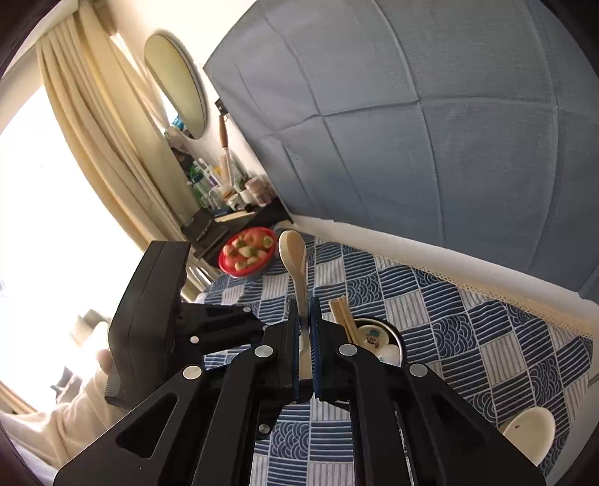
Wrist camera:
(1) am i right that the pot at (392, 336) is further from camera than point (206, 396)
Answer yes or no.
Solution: yes
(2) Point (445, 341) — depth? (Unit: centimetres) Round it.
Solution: It's roughly 30 centimetres from the lens.
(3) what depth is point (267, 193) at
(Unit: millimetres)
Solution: Its depth is about 821 millimetres.
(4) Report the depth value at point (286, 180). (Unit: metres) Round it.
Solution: Maybe 0.71 metres.
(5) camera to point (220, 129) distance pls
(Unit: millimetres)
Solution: Depth: 661 millimetres.
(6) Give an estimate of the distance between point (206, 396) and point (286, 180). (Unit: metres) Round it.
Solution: Roughly 0.70 metres.
